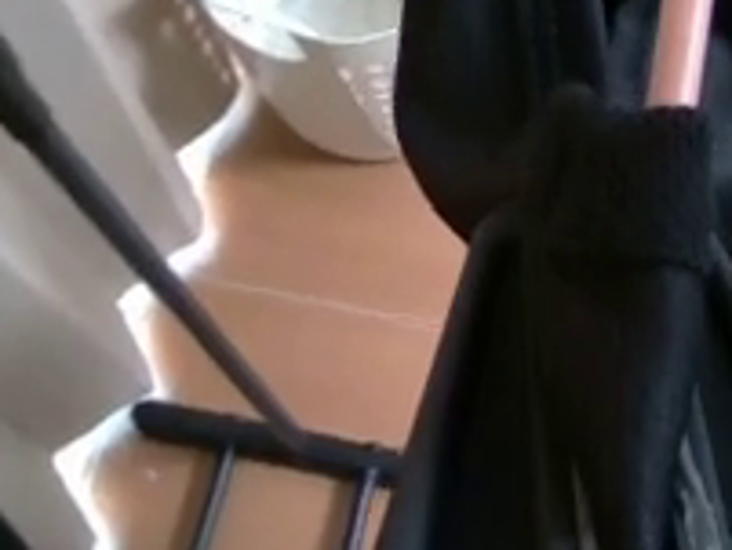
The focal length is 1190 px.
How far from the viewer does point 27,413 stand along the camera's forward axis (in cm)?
120.5

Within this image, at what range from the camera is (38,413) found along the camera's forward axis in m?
1.220

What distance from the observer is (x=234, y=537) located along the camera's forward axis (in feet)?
4.409

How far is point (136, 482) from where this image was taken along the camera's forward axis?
1.389 m

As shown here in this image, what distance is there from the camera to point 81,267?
119.3 cm

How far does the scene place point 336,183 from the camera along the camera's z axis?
1.516 meters

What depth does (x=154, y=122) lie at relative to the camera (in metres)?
1.342

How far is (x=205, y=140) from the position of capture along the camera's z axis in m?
1.517

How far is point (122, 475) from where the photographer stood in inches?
54.88
